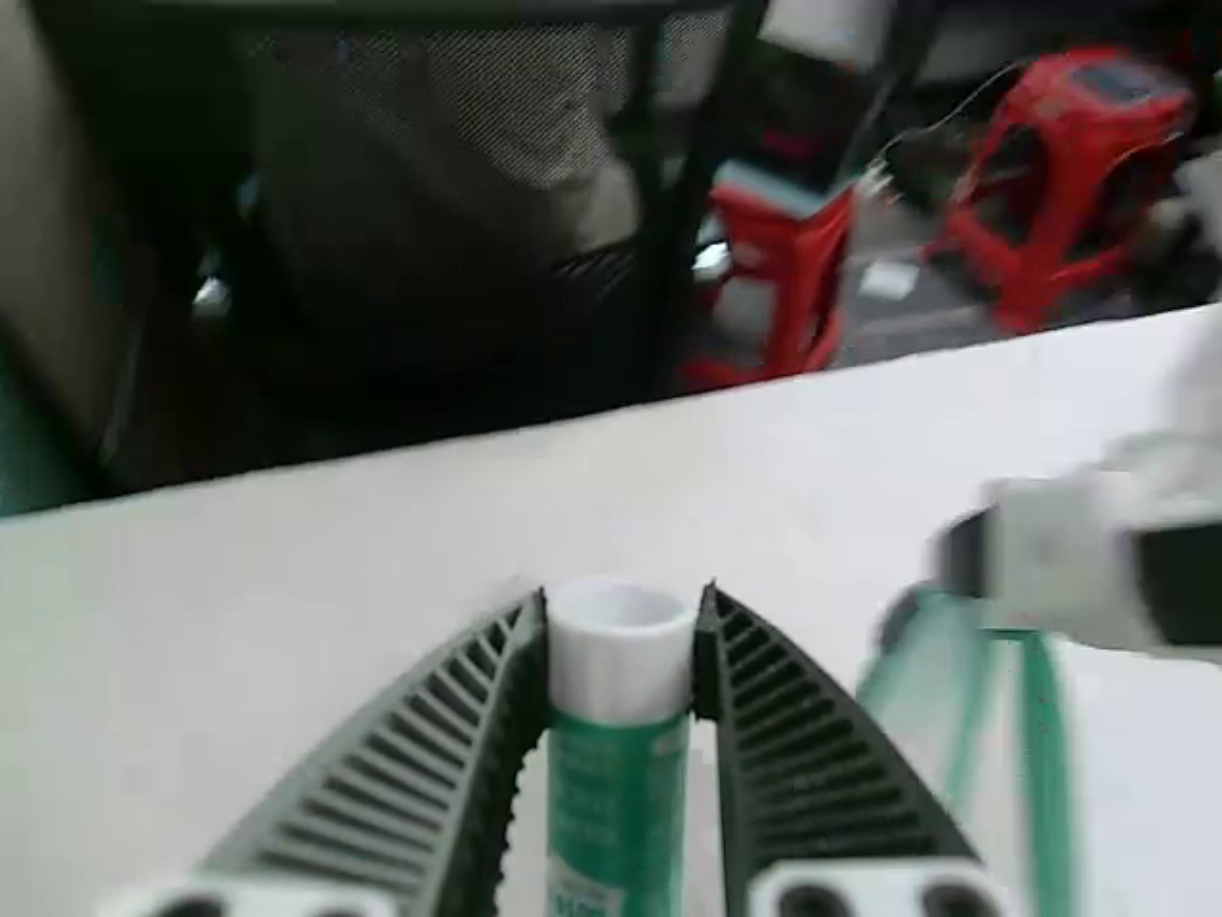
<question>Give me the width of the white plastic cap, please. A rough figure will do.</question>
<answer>2 cm</answer>
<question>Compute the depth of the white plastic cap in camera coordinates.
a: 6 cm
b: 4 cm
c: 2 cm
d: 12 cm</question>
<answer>d</answer>
